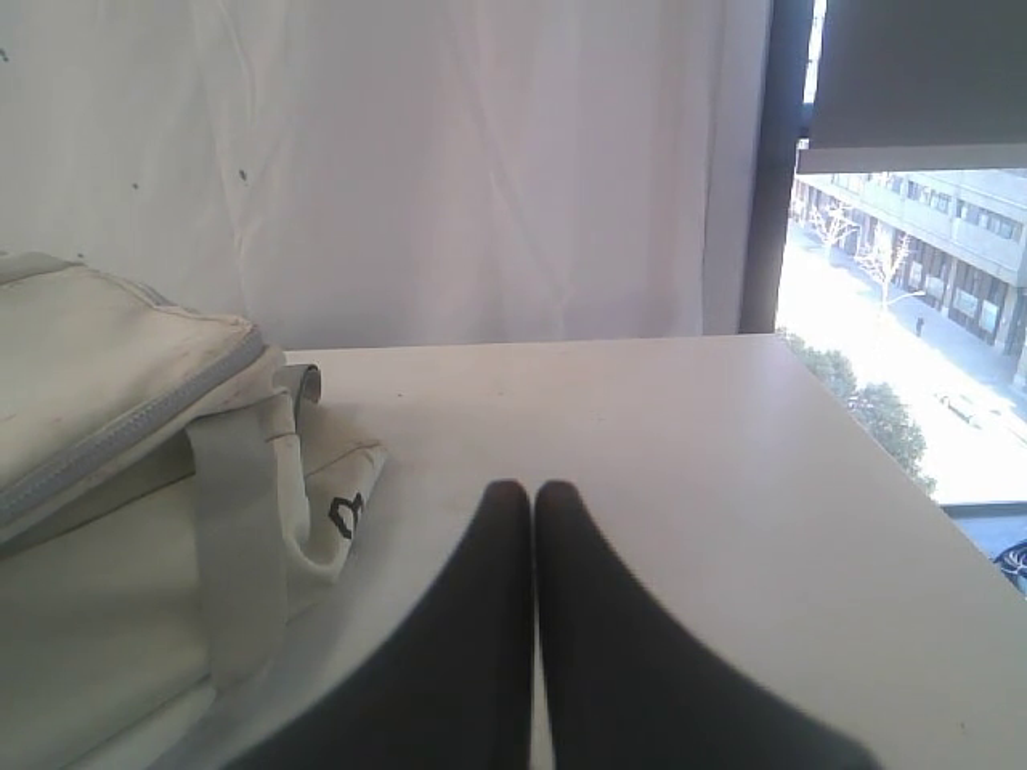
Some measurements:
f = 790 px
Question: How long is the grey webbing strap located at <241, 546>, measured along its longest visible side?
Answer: 12.8 cm

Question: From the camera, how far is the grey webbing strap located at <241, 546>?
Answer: 39.2 cm

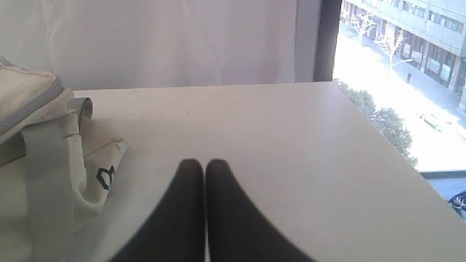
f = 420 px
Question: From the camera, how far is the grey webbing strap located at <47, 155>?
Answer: 40.2 cm

